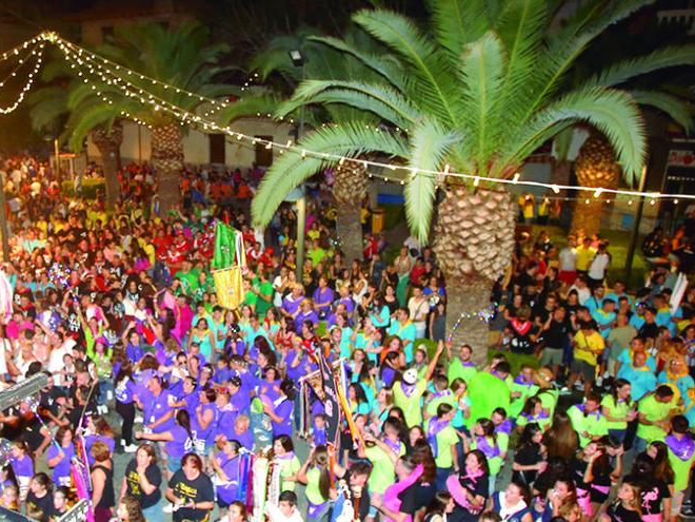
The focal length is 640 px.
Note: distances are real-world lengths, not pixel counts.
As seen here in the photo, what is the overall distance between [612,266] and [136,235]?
12.4 m

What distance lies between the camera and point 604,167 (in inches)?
675

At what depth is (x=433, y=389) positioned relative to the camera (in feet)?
24.8

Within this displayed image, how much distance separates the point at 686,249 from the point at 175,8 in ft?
88.5

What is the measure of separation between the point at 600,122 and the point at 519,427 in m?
4.04

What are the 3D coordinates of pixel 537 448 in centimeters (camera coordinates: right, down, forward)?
(203, 200, 683)

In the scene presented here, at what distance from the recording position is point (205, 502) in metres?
6.08

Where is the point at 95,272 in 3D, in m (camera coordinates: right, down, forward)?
(-4.83, 0.22, 12.13)

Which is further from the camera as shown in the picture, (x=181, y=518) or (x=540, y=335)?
(x=540, y=335)

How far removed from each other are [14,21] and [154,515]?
44609 millimetres

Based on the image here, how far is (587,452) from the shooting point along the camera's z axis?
20.7 feet

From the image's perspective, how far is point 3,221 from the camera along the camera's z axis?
15551 millimetres

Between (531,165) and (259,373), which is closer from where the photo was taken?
(259,373)

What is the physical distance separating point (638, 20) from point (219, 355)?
1861 centimetres

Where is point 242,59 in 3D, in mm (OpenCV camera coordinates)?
(-4625, -8876, 28027)

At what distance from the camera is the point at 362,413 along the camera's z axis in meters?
7.49

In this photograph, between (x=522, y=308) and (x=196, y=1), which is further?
(x=196, y=1)

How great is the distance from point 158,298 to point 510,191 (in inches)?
242

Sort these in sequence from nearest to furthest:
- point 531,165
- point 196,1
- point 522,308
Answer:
point 522,308 → point 531,165 → point 196,1

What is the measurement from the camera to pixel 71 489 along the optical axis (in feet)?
21.1

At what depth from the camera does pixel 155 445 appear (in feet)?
27.8

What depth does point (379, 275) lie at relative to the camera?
13853 millimetres

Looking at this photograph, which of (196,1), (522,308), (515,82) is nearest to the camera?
(515,82)
